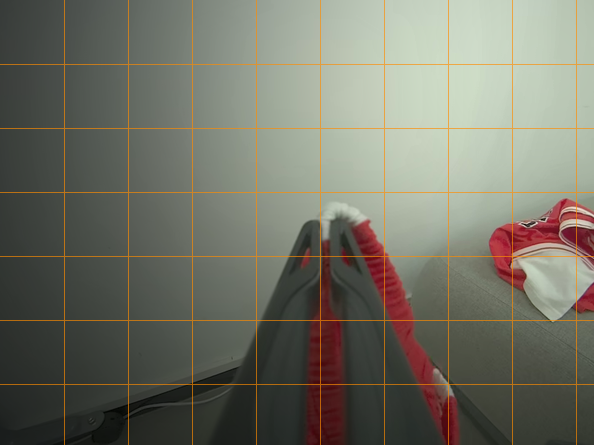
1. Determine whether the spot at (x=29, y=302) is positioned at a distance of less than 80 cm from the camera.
Yes.
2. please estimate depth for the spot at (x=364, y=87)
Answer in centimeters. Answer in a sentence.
The spot at (x=364, y=87) is at a depth of 54.6 cm.
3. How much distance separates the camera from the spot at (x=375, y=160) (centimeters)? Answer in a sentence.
Relative to the camera, the spot at (x=375, y=160) sits at a depth of 62.4 cm.
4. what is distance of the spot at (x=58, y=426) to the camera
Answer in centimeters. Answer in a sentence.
The spot at (x=58, y=426) is at a depth of 55.3 cm.
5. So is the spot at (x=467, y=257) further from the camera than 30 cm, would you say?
Yes.
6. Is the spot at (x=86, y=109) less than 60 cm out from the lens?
Yes.
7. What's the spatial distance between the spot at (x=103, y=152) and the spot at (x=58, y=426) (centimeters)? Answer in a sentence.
A straight line from the spot at (x=103, y=152) to the spot at (x=58, y=426) would be 51.7 cm long.
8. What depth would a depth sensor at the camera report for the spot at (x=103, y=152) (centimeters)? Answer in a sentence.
The spot at (x=103, y=152) is at a depth of 43.7 cm.
